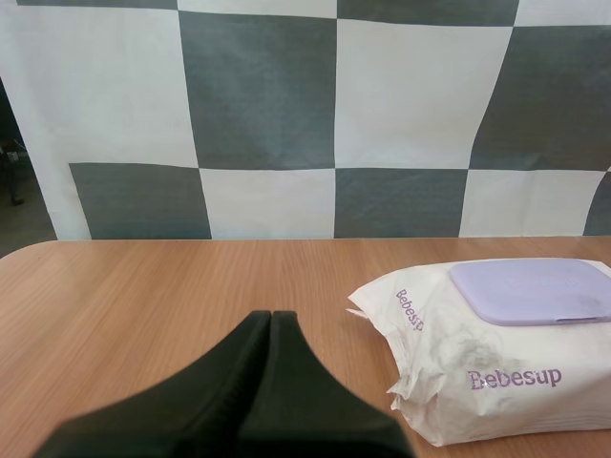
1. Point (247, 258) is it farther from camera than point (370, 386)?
yes
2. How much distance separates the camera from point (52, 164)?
0.428 m
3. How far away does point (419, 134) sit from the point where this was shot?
0.402 m
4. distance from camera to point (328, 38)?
0.352 m
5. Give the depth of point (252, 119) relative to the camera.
0.395 m
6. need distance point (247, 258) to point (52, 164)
0.254 m
